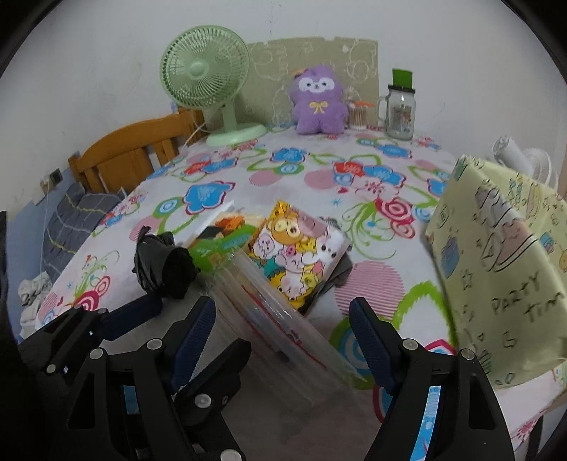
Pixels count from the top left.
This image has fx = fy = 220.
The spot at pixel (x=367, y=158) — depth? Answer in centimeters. about 34.6cm
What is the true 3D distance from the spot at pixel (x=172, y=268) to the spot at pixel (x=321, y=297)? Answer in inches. about 4.3in
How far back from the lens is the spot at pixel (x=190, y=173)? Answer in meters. about 0.379m
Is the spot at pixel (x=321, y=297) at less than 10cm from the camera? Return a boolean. false
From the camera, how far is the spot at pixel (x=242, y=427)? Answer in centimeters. about 9.4cm
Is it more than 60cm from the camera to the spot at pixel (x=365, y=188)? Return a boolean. false
